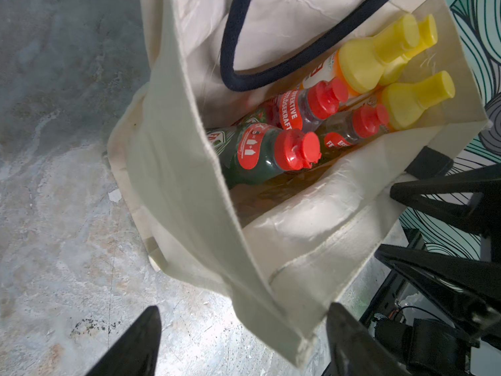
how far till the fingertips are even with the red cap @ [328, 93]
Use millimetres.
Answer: roughly 150 millimetres
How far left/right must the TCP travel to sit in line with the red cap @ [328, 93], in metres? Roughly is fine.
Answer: right by 0.08 metres
